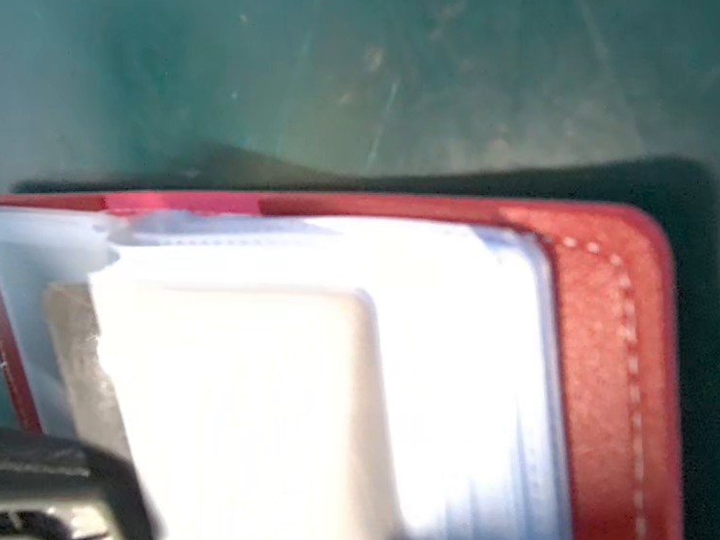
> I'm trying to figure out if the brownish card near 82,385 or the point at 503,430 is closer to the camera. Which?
the point at 503,430
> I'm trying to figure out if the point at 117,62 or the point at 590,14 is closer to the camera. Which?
the point at 590,14
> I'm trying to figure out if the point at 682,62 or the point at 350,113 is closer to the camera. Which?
the point at 682,62
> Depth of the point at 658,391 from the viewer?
0.066 meters
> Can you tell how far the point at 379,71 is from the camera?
0.080 meters
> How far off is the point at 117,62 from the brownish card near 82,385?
0.056 meters
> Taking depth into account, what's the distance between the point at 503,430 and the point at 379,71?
0.044 meters
